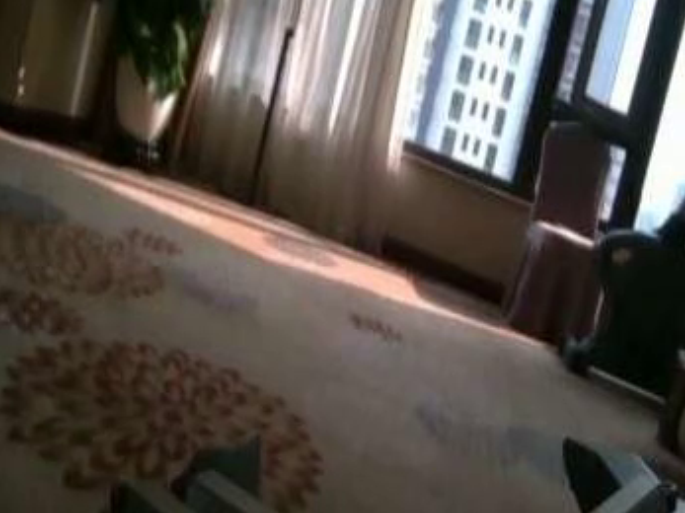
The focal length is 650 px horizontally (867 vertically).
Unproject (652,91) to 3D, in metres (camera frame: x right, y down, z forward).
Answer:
(1.778, -0.712, 3.564)

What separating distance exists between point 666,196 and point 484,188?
1038mm

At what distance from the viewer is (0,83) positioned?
10.474 ft

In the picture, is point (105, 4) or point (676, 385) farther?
point (105, 4)

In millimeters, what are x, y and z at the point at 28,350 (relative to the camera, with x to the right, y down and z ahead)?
(-587, 131, 1234)

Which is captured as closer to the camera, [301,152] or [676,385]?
[676,385]

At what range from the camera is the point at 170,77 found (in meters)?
3.30

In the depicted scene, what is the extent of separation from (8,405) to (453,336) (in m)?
1.77

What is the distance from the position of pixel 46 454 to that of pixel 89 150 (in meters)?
2.70

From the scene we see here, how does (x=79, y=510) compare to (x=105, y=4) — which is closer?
(x=79, y=510)

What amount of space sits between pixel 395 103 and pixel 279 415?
8.362ft

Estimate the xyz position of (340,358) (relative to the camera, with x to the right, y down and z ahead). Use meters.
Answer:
(-0.006, 0.214, 1.820)

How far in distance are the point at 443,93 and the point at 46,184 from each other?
2.27 metres

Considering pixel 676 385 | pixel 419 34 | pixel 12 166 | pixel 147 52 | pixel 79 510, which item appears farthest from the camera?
pixel 419 34

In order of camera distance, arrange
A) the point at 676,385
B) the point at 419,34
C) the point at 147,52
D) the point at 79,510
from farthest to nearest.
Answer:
the point at 419,34 → the point at 147,52 → the point at 676,385 → the point at 79,510

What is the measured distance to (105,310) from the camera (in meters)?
1.53

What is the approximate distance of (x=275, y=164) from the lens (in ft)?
12.70

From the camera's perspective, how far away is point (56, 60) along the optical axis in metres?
3.38

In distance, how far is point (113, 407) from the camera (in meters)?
1.15

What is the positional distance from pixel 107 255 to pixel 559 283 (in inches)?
83.54

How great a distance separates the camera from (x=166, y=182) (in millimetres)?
3378

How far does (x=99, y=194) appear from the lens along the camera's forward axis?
2624 millimetres

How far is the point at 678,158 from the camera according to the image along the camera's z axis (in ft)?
11.72
